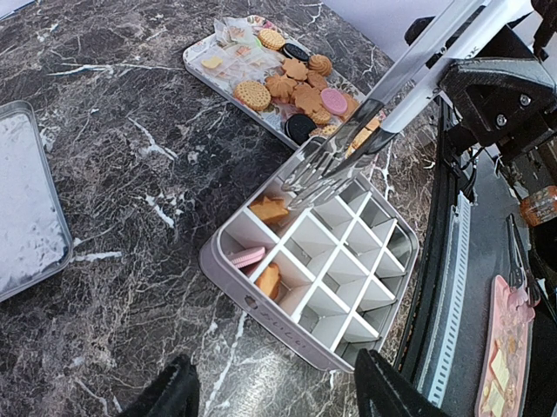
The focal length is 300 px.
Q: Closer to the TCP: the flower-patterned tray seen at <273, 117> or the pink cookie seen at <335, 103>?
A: The flower-patterned tray
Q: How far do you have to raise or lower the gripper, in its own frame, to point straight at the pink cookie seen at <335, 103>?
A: 6.2 cm up
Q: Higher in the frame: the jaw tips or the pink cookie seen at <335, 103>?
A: The pink cookie seen at <335, 103>
